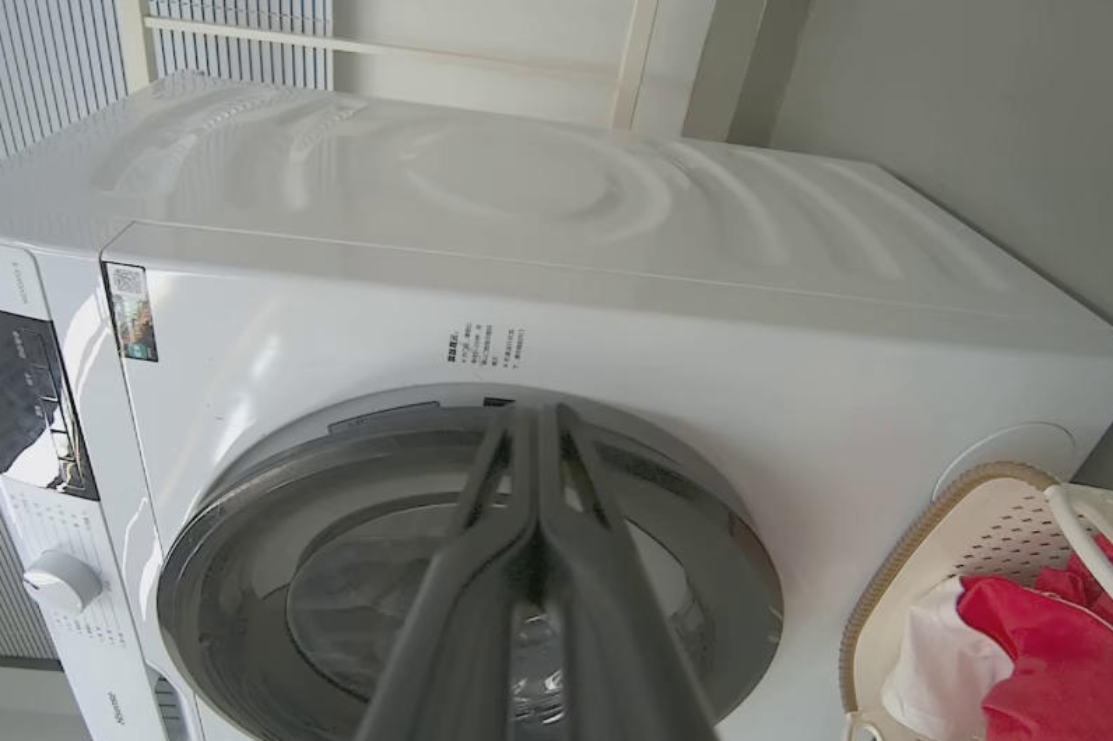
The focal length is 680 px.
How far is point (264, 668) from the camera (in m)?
0.56
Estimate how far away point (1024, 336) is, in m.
0.43
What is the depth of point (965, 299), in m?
0.46
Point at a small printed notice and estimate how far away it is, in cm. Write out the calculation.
Position in the image: (481, 346)
Edge pixels: (448, 341), (523, 349)
Size in pixels = sqrt((523 - 448)**2 + (349 - 341)**2) = 75 px
Actual size ~ 4.7 cm
Depth = focal length * actual size / size in pixels = 680 * 4.7 / 75 = 42.6 cm
